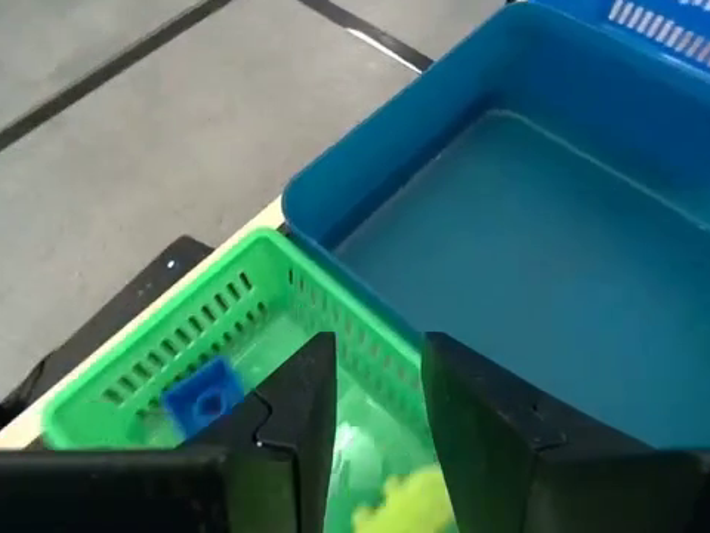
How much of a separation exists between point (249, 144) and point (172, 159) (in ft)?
0.777

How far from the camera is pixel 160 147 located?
1459 millimetres

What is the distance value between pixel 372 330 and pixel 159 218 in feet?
4.236

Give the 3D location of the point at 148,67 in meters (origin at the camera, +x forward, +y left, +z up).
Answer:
(1.634, 0.715, 0.689)

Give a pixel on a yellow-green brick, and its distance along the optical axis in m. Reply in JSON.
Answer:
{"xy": [400, 496], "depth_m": 0.175}

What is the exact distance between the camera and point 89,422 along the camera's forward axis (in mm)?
175

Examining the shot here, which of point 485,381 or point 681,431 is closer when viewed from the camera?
point 485,381

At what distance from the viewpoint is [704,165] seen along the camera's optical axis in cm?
24.7

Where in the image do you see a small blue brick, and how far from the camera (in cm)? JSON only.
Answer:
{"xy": [204, 400], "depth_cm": 20.2}

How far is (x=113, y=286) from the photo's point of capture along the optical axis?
123.5 centimetres

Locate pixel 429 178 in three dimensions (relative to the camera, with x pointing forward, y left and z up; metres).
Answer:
(0.282, -0.043, 0.051)

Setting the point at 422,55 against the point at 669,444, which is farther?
the point at 422,55

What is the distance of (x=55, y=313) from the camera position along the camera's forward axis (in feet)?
3.962

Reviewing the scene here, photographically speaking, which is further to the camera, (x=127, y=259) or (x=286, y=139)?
(x=286, y=139)

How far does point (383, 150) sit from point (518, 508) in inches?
7.78

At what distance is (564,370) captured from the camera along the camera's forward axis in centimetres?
22.9

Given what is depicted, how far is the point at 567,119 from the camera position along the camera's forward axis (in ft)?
0.931

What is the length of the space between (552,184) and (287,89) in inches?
55.82

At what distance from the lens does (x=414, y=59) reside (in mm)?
1609
